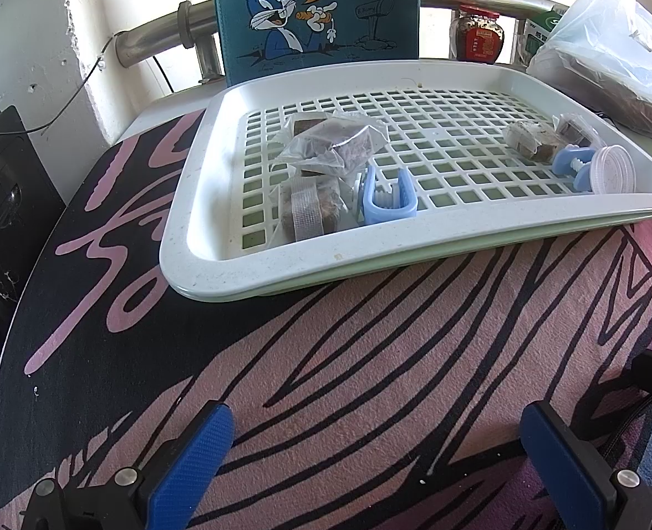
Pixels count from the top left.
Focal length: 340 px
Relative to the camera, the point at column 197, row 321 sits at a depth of 14.5 centimetres.
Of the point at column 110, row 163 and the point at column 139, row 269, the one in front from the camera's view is the point at column 139, row 269.
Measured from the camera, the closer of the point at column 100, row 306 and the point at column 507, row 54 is the point at column 100, row 306.
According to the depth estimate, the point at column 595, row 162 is 14.4 centimetres from the camera.
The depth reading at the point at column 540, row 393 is 10.2 centimetres.
